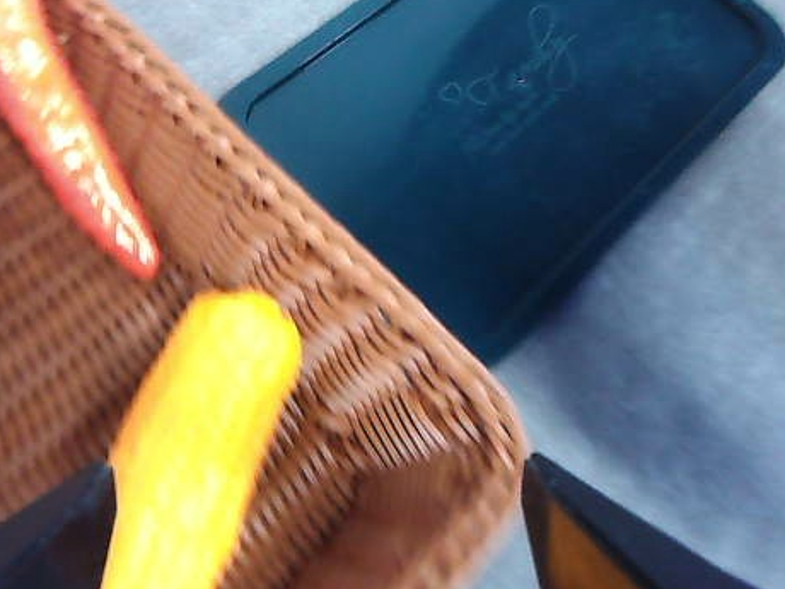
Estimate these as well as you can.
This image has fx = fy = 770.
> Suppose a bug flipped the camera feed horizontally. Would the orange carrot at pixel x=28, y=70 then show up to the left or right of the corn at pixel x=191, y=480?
right
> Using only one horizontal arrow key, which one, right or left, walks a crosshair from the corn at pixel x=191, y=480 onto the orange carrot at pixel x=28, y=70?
left
